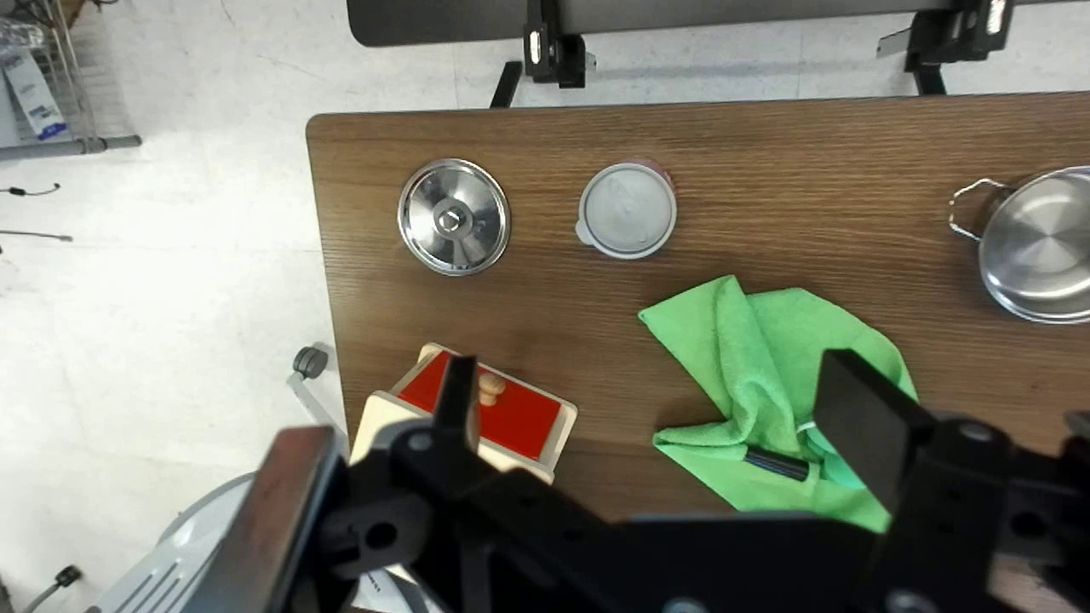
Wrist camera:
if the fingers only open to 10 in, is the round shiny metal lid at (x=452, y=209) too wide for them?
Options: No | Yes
No
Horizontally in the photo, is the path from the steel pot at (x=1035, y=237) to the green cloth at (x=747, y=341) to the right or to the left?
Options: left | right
left
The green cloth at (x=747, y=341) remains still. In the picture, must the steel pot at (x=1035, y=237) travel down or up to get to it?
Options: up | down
down
